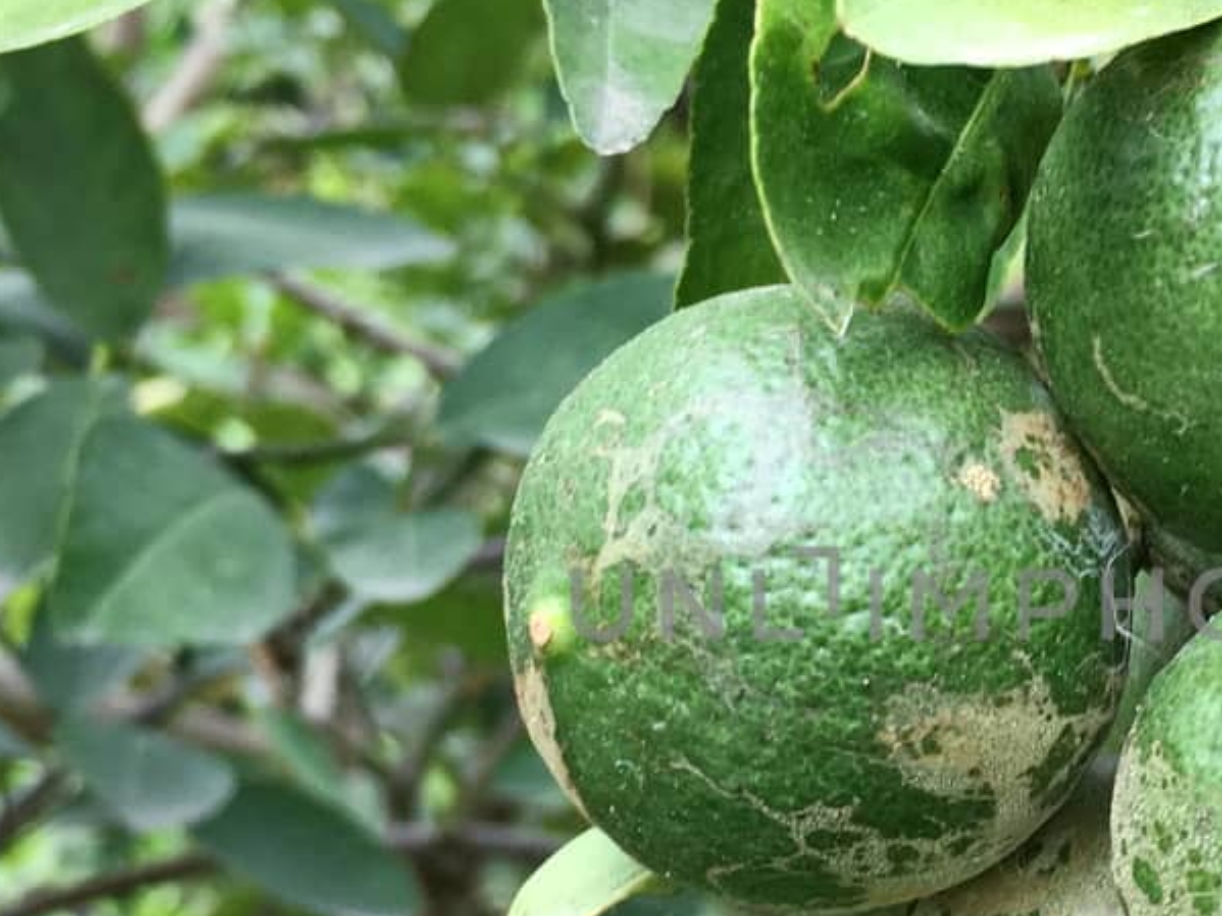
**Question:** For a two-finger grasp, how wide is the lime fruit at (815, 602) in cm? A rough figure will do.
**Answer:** 5 cm.

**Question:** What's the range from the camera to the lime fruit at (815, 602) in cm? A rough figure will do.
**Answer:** 24 cm.

